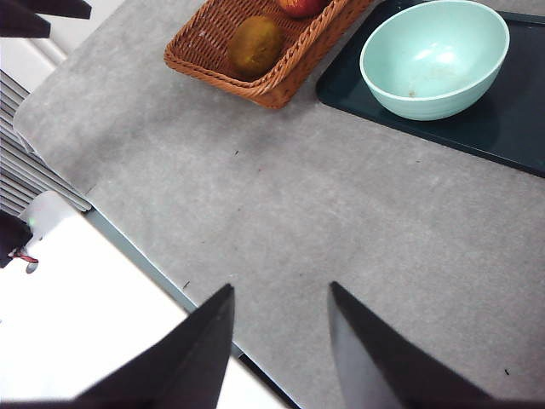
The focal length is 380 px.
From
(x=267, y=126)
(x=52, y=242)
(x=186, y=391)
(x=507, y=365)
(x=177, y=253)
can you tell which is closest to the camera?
(x=186, y=391)

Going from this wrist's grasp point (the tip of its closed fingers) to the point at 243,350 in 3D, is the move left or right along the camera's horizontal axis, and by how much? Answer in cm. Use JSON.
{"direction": "left", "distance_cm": 3.1}

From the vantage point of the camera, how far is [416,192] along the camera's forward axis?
33.5cm

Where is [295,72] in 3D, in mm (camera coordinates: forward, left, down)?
(417, -17, -142)

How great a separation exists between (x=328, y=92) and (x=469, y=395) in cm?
39.4

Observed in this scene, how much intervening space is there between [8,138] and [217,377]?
5.263 ft

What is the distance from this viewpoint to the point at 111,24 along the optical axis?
0.713 metres

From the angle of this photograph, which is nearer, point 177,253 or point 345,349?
point 345,349

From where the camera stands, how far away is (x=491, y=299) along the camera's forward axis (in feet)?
0.905

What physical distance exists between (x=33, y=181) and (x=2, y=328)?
1.253m

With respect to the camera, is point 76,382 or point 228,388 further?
point 76,382

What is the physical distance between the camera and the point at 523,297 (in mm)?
269

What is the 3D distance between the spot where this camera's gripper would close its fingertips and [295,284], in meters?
0.217

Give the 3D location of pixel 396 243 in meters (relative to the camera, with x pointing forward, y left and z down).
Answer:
(0.320, -0.098, 0.033)

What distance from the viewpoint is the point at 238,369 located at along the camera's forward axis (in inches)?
12.56

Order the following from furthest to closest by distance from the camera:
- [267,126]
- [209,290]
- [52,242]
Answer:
[52,242] → [267,126] → [209,290]

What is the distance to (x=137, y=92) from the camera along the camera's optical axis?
574 millimetres

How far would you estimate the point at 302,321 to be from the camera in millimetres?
318

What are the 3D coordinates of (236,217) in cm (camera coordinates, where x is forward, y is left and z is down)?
(39.4, 4.4, 1.5)

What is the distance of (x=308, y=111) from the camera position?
429mm

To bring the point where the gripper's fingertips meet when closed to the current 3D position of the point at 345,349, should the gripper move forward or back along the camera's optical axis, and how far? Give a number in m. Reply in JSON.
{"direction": "back", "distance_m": 0.025}

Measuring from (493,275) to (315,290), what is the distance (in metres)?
0.135

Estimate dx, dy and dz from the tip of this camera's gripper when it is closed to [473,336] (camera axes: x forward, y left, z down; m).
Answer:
(0.146, -0.134, 0.064)

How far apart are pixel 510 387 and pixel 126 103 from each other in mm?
562

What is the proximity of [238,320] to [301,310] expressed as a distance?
5.8cm

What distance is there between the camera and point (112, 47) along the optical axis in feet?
2.194
